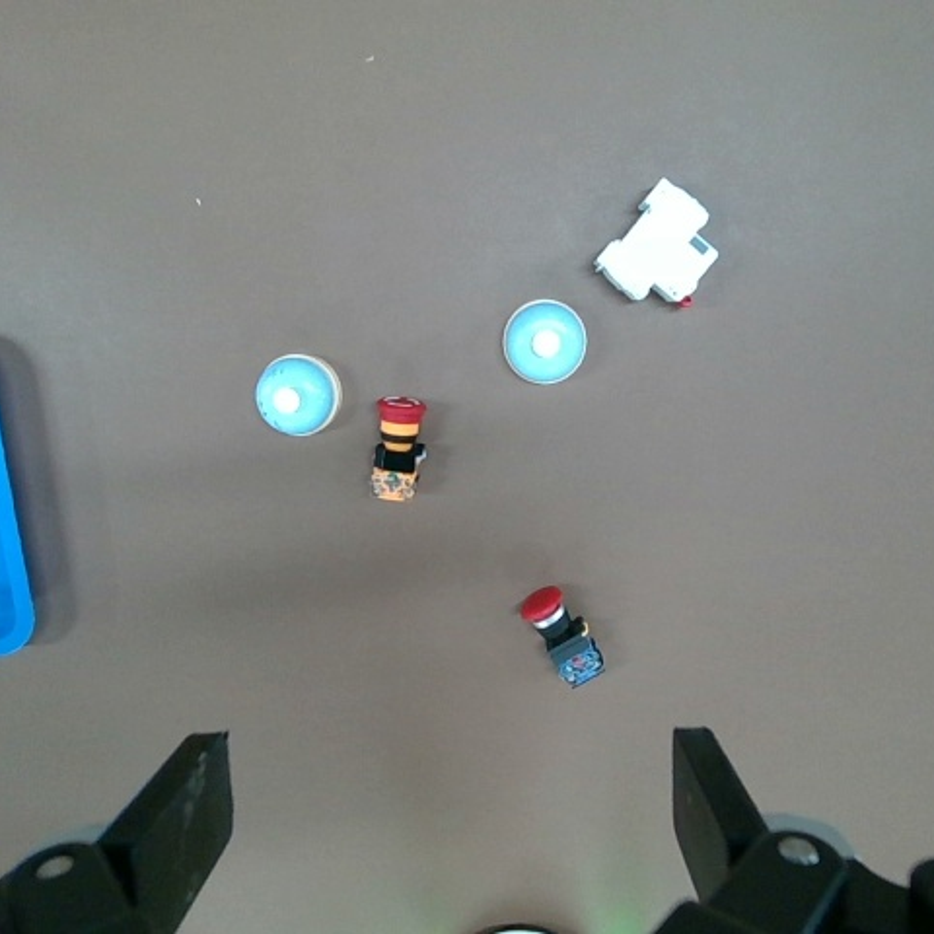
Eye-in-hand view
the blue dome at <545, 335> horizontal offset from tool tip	0.047 m right
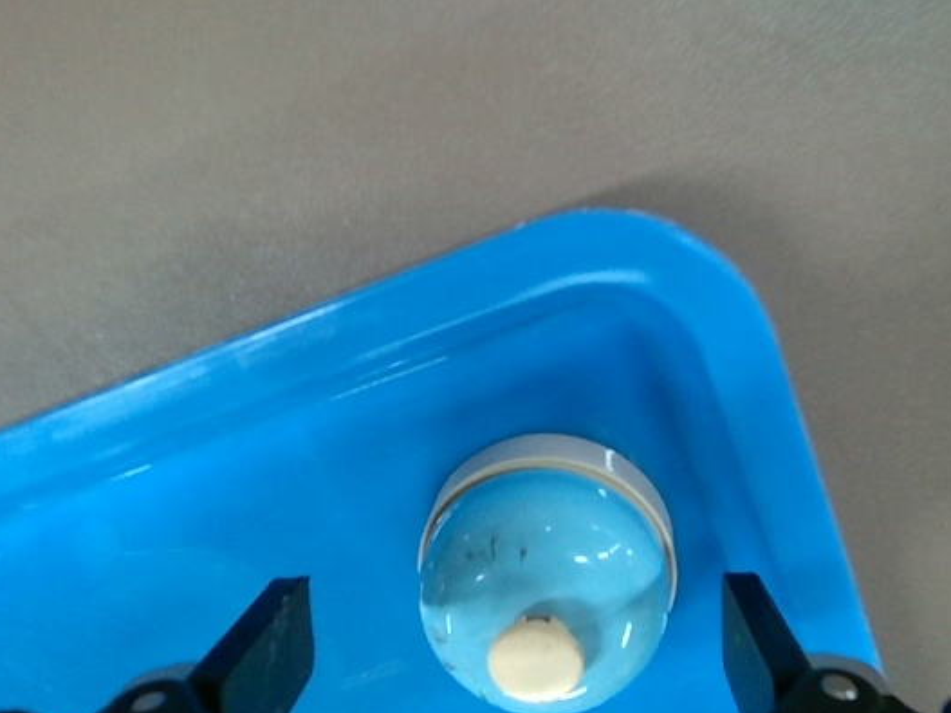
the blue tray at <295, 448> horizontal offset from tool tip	0.058 m left
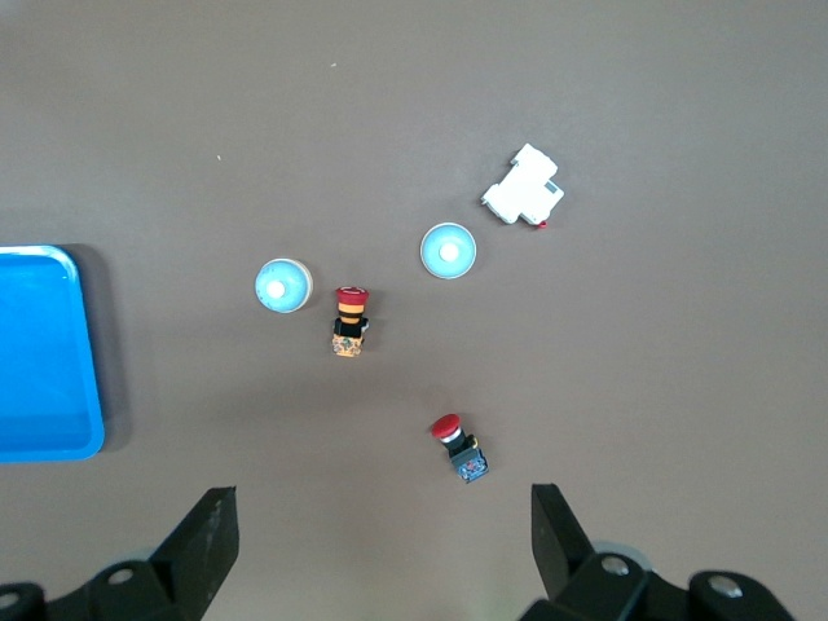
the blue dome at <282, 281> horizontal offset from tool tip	0.134 m left
